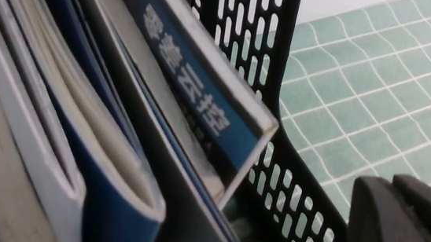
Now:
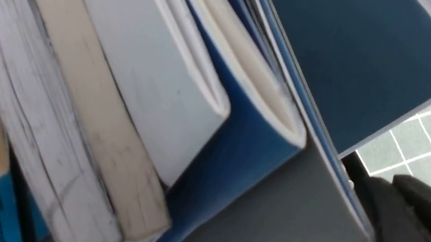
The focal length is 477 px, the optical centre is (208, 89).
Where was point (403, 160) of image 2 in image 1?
hidden
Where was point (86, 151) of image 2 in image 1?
out of view
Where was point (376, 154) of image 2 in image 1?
hidden
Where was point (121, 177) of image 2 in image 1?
out of view
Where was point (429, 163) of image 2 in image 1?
hidden
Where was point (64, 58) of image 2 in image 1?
out of view
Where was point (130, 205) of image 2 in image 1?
out of view
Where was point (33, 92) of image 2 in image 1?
out of view
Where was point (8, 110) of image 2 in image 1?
out of view
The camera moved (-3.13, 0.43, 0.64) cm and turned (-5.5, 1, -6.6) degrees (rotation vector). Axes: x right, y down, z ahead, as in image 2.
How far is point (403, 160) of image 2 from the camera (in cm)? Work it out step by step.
In image 1: hidden, so can't triangulate
Estimated depth ≈ 47.9 cm
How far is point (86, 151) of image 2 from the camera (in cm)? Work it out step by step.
In image 1: out of view, so can't triangulate
Estimated depth ≈ 12.2 cm
